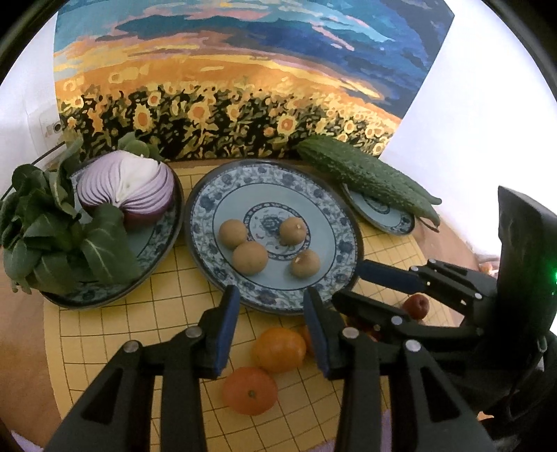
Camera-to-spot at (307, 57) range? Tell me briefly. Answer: 16.7 centimetres, roughly.
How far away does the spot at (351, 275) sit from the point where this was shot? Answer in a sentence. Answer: It's 18.3 centimetres away.
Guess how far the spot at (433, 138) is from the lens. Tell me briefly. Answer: Roughly 27.8 centimetres from the viewpoint.
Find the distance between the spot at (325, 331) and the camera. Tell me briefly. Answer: 7.8 centimetres from the camera.
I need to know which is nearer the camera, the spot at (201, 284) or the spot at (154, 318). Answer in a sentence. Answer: It's the spot at (154, 318).
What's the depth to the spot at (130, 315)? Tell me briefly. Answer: About 12.8 centimetres.
